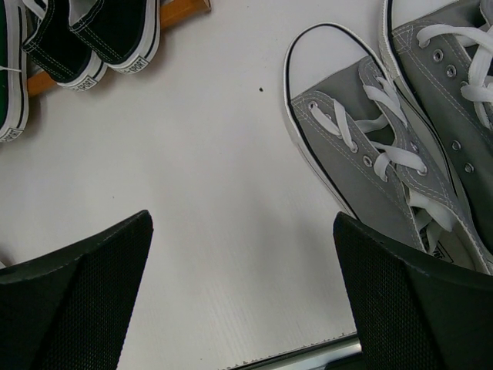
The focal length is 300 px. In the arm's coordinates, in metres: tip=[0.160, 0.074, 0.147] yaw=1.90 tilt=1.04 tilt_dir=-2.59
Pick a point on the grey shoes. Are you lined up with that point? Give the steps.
Grey shoes: at (370, 154)
Where the gripper would land, going straight down: (295, 222)
Offset right in the picture: about 0.064 m
Offset up in the picture: about 0.047 m
Picture right, in the arm's axes = (cos(yaw), sin(yaw)) = (cos(1.90), sin(1.90)) = (-0.323, 0.946)
Picture up, in the arm's axes = (-sin(yaw), cos(yaw)) = (-0.946, -0.323)
Move = offset right * picture right + offset up * picture up = 0.064 * (-0.323, 0.946) + 0.047 * (-0.946, -0.323) = (-0.065, 0.045) m
Goal = tip + move = (0.160, 0.074) + (-0.065, 0.045) = (0.095, 0.119) m
Length of the move = sqrt((-0.065)^2 + 0.045^2) = 0.079 m
Lined up (within 0.02 m)? 0.079 >= 0.02, so no
